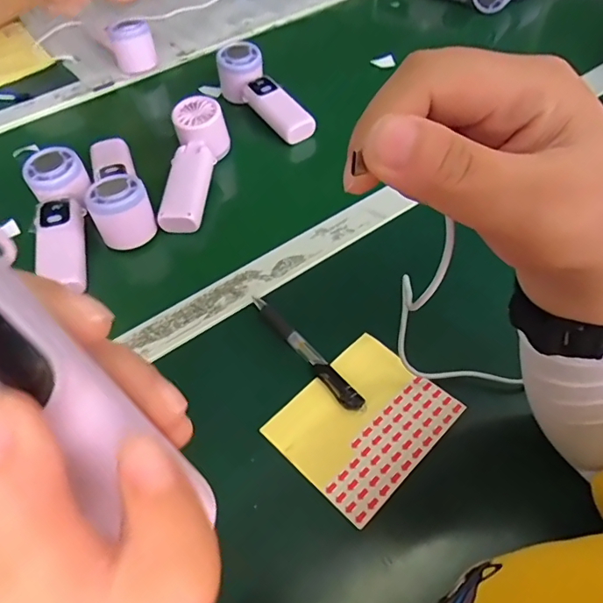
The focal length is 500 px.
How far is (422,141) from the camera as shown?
13.9 cm

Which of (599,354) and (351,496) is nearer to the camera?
(599,354)

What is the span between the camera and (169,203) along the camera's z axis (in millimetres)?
503

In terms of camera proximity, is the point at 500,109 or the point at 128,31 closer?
the point at 500,109

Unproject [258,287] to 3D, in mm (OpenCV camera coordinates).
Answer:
(-40, -12, 460)

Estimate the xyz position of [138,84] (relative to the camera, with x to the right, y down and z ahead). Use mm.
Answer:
(-236, -316, 729)

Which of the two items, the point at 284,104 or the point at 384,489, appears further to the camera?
the point at 284,104

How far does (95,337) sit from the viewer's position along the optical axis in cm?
11.0

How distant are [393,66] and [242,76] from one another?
0.724 ft

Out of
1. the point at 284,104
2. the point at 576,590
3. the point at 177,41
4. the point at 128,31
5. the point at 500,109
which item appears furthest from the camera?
the point at 177,41

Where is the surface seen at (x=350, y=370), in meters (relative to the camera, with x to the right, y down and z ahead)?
(0.039, 0.054, 0.397)

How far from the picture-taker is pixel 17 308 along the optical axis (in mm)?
86

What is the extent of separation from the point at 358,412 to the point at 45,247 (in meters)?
0.325

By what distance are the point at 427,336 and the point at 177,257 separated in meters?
0.277

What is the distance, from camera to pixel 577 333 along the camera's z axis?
0.223 m

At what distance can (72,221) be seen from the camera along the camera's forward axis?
49.1cm

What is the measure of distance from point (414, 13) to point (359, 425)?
837 mm

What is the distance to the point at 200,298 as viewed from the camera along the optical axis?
1.495ft

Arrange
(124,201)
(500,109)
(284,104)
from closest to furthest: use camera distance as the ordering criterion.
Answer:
(500,109) → (124,201) → (284,104)

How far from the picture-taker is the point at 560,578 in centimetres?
22.8

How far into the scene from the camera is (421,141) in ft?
0.457

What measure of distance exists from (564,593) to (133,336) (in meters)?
0.353

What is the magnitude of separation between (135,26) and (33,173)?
30.2cm
